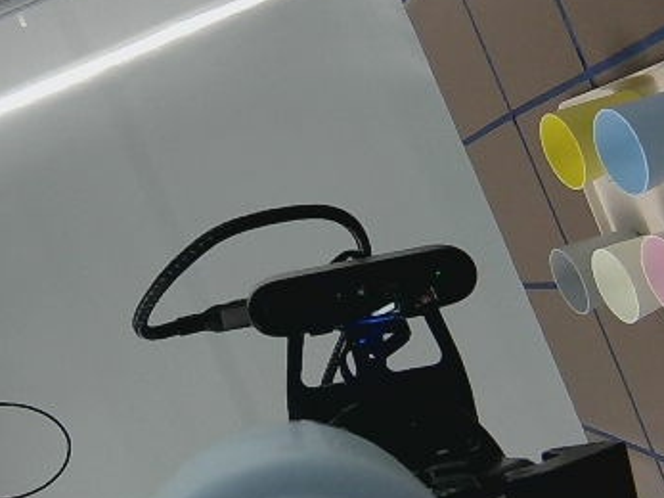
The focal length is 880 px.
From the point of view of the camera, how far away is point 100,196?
7.166 feet

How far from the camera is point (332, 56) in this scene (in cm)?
224.6

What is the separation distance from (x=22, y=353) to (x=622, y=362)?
5.012 feet

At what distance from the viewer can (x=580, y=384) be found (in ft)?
4.466

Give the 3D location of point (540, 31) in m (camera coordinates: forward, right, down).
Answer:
(0.994, 0.225, -0.236)

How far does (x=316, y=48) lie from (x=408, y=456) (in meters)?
2.026

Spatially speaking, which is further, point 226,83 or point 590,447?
point 226,83

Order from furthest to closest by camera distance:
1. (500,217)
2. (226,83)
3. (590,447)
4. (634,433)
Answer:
(226,83) > (500,217) > (634,433) > (590,447)

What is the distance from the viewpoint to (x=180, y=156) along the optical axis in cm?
220.7

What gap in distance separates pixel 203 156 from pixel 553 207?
48.06 inches

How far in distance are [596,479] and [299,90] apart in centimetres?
205.0

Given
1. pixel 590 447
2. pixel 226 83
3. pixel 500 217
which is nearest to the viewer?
pixel 590 447

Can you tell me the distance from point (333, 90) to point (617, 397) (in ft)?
4.062

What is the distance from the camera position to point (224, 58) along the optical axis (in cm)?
221.8

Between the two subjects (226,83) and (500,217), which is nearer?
(500,217)

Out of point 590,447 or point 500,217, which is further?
point 500,217

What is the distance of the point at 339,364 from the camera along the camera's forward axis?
33.9cm

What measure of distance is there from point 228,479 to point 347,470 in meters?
0.018

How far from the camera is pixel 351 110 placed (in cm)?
225.3

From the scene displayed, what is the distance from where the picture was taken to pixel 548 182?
1150 mm

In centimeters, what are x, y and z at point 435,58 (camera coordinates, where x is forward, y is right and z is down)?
(136.2, 15.4, -28.7)

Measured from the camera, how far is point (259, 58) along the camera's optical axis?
222.7 cm

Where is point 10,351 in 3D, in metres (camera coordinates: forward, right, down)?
(2.164, -0.808, 0.258)
